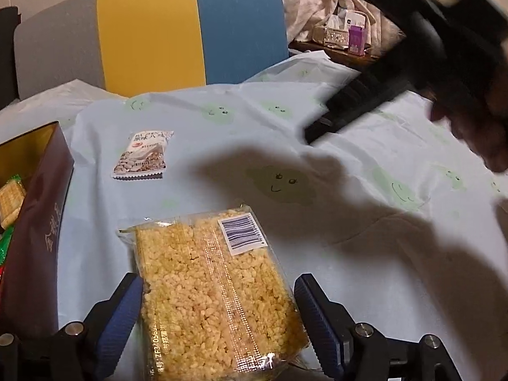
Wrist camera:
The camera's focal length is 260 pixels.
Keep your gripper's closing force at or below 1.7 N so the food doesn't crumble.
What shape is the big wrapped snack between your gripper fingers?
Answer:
Roughly a flat square
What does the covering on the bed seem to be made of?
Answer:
It seems to be made of fabric.
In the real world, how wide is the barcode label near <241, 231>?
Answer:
Approximately 2.0 cm
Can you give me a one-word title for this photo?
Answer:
Snacktime
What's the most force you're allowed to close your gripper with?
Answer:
1.7 N
